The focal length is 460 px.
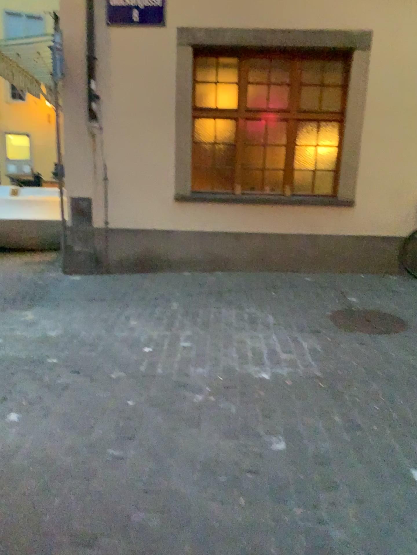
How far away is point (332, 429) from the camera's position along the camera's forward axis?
8.34 feet

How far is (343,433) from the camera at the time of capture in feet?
8.19

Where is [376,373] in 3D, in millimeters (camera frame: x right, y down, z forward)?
(1207, 730, 3320)

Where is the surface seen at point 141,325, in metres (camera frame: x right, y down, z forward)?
(-0.64, 0.52, 4.45)

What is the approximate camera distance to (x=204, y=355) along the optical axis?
143 inches

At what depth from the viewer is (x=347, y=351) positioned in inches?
148

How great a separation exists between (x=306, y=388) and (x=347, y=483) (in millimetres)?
1003

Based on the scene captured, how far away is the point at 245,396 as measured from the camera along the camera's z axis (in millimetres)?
2914

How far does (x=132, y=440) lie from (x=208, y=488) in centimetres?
54

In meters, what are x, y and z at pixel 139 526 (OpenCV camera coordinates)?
(-0.27, 1.01, 1.82)

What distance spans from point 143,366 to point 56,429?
0.97 metres

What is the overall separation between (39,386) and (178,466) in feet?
4.42

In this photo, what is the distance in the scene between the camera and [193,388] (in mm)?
3029

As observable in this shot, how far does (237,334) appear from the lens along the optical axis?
13.7 feet

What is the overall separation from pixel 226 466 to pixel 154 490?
36cm

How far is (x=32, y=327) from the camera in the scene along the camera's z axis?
4.34 meters

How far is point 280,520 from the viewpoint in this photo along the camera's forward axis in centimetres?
185
